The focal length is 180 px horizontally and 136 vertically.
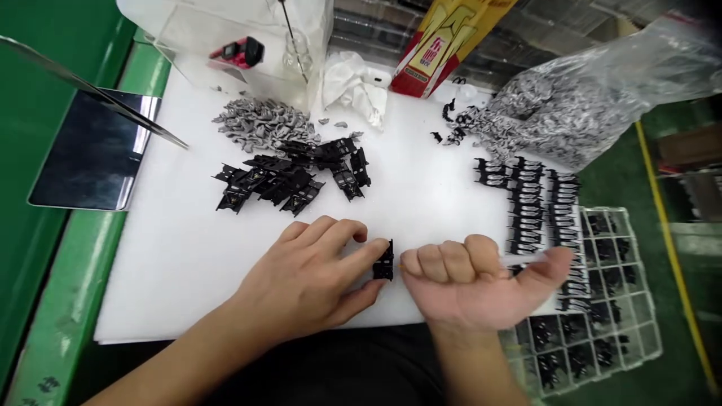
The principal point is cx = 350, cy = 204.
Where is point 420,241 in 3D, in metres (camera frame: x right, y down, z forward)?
(0.087, 0.061, 0.223)

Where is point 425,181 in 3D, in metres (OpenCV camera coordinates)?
(0.100, -0.040, 0.239)

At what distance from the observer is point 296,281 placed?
138 millimetres

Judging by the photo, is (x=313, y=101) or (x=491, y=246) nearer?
(x=491, y=246)

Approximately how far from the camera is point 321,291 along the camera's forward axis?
0.133 m

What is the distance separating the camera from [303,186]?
196 mm

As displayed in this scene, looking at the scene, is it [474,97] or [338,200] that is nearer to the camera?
[338,200]

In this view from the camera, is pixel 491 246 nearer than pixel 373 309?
Yes

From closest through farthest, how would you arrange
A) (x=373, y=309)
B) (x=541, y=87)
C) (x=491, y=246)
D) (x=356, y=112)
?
(x=491, y=246), (x=373, y=309), (x=356, y=112), (x=541, y=87)

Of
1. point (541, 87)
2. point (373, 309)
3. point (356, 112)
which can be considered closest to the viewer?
point (373, 309)

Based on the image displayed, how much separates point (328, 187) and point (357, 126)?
112 millimetres

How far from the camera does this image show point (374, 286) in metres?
0.180

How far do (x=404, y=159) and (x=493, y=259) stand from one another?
0.171 metres

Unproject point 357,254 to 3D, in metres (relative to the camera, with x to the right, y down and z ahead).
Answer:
(0.006, 0.058, 0.154)

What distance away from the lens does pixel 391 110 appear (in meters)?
0.244

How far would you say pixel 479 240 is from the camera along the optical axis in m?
0.155

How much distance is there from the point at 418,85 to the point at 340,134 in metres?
0.140

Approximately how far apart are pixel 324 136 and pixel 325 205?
110 mm

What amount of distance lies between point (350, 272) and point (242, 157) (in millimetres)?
186

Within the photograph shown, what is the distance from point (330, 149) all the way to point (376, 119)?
0.092 m

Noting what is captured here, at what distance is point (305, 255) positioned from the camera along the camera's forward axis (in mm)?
148

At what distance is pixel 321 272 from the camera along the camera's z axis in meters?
0.137

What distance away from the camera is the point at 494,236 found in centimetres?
24.9
